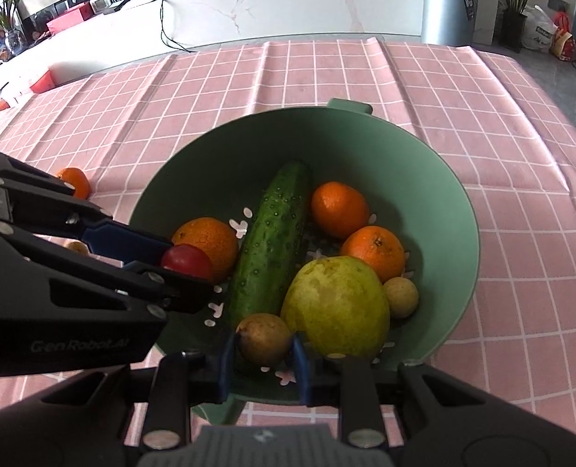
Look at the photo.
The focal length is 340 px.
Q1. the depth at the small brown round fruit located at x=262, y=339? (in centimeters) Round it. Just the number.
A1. 14

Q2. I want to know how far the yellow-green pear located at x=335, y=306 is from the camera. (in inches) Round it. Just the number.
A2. 7

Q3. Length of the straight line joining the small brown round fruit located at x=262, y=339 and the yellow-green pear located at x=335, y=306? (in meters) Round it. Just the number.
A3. 0.05

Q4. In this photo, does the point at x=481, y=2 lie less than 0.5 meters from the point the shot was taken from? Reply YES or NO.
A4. NO

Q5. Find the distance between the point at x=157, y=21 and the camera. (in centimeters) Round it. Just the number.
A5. 141

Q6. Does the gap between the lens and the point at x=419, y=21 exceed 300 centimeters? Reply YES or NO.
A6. NO

